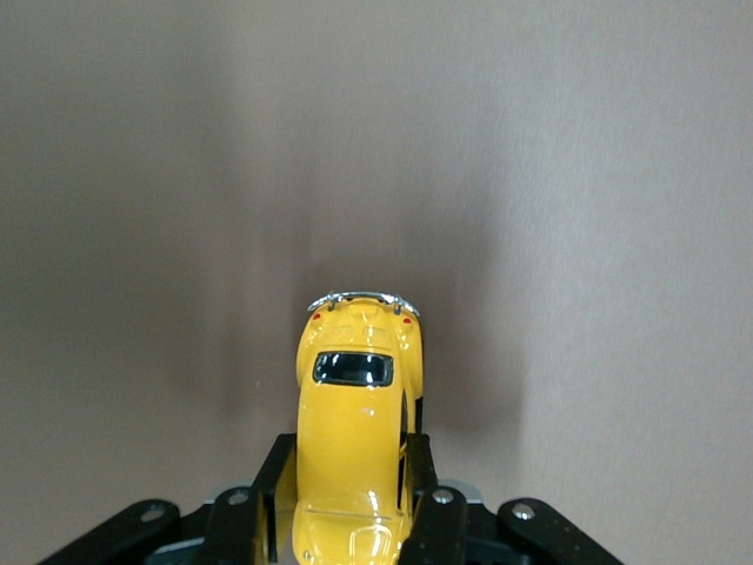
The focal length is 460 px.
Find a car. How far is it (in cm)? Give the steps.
Location: (359, 361)
Opposite edges: (297, 427), (419, 430)
Apparent size = sqrt((419 - 297)^2 + (430 - 427)^2) = 122 px
Actual size: about 4.1 cm
Depth = focal length * actual size / apparent size = 460 * 4.1 / 122 = 15.5 cm
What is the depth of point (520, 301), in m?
0.168
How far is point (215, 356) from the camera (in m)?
0.186
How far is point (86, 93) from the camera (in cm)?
18.4
